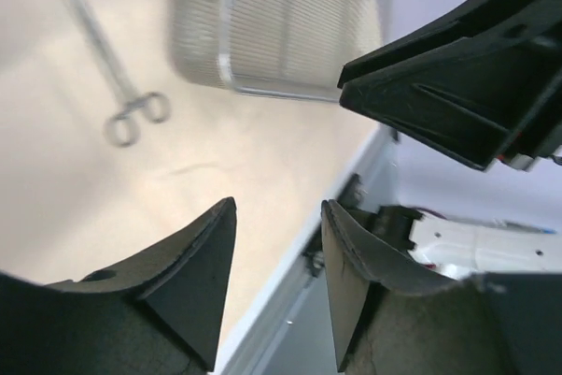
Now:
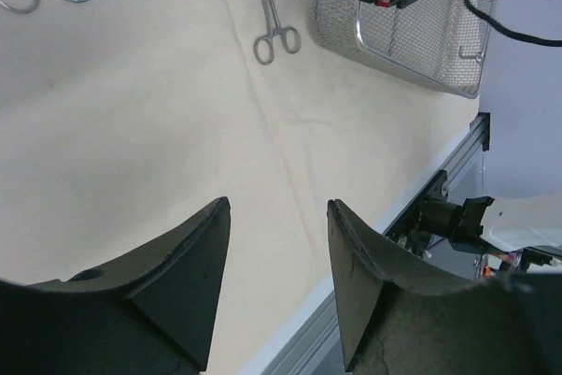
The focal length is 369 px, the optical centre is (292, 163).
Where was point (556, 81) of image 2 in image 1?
hidden
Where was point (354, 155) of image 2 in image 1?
[252, 190]
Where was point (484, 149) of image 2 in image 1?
[396, 142]
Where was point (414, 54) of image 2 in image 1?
[310, 66]
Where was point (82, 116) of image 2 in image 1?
out of view
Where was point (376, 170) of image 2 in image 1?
[281, 198]
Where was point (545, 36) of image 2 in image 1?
hidden
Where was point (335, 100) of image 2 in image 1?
[220, 137]
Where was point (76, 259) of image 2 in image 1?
out of view
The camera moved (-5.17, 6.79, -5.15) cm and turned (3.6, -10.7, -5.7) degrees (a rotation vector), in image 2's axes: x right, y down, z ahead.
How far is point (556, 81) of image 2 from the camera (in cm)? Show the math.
Same point in image 1: hidden, so can't triangulate
Estimated depth ≈ 67.6 cm
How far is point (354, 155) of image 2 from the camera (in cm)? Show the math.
Same point in image 1: (252, 190)
Lens distortion: small
Corrected for the turn = (252, 190) rotated by (-3.6, 10.7, 5.7) degrees = (317, 213)
Shift in y = 213 − 155 = 58 px
Pixels from centre = 213 − 163 = 50 px
Depth = (focal length × move down − pixels from centre × move ahead) / shift = (369 × 6.79 − 50 × (-5.15)) / 58 = (2505.51 − (-257.5)) / 58 = 2763.01 / 58 = 47.6 cm
